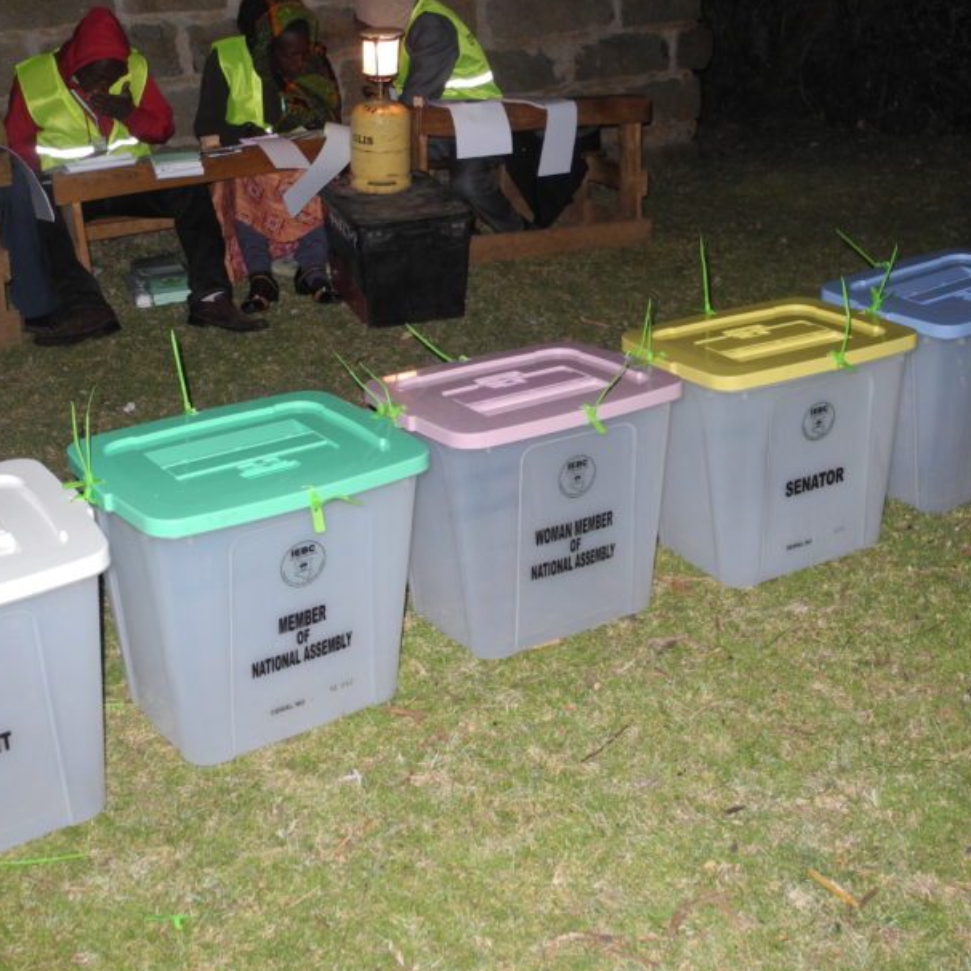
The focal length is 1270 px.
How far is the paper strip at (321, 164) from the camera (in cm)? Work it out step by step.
Opposite edges: (348, 126), (292, 216)
Actual span ~ 44.9 cm
Span in the image = sqrt((348 - 292)**2 + (216 - 126)**2) = 106 px
Depth = focal length * actual span / span in the image = 1270 * 44.9 / 106 = 538.0 cm
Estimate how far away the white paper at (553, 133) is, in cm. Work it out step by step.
Opposite edges: (548, 100), (548, 176)
Actual span ~ 34.7 cm
Span in the image = 176 - 100 = 76 px
Depth = focal length * actual span / span in the image = 1270 * 34.7 / 76 = 579.9 cm
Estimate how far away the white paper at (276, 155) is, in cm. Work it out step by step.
Opposite edges: (243, 146), (308, 159)
Actual span ~ 27.6 cm
Span in the image = sqrt((308 - 243)**2 + (159 - 146)**2) = 66 px
Depth = focal length * actual span / span in the image = 1270 * 27.6 / 66 = 531.1 cm
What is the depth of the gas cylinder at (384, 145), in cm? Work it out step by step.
Opposite edges: (380, 98), (380, 194)
Actual span ~ 38.9 cm
Span in the image = 194 - 98 = 96 px
Depth = focal length * actual span / span in the image = 1270 * 38.9 / 96 = 514.6 cm
